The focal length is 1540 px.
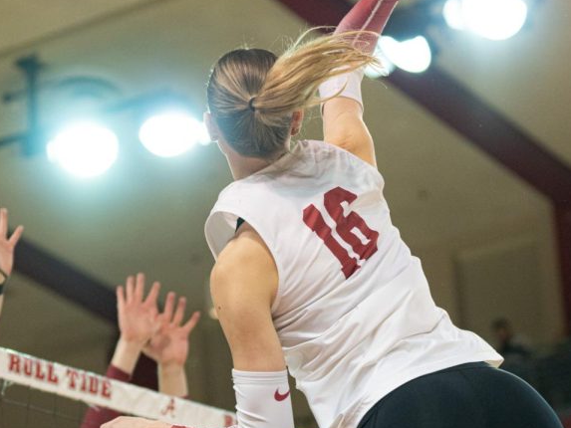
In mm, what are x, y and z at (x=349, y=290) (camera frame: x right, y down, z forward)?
(127, 153, 3086)

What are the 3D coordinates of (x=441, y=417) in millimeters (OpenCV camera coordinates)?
(295, 385, 2921)

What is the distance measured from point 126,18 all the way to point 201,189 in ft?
13.7

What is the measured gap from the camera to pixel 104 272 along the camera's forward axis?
69.9 ft

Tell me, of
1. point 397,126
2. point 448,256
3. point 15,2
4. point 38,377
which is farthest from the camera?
point 448,256

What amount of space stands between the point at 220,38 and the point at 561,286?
6.67 m

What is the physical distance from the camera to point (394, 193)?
783 inches

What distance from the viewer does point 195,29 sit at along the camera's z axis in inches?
613

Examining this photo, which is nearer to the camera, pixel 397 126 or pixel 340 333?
pixel 340 333

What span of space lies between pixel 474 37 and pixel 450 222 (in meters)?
5.28

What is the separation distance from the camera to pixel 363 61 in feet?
10.4

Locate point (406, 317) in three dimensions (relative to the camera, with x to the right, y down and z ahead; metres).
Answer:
(0.24, 0.20, 3.06)

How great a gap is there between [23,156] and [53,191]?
164cm

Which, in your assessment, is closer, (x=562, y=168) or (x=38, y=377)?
(x=38, y=377)

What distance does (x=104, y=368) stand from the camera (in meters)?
21.9

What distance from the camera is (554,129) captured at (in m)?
18.4

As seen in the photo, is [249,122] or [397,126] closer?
[249,122]

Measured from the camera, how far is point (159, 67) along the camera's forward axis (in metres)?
16.3

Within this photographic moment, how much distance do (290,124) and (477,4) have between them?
10.6 meters

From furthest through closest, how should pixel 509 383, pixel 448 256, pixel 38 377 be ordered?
pixel 448 256
pixel 38 377
pixel 509 383

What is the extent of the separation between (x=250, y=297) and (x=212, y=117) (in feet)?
1.37

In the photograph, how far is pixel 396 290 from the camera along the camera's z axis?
309 centimetres

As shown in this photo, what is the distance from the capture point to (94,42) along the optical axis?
1558 cm
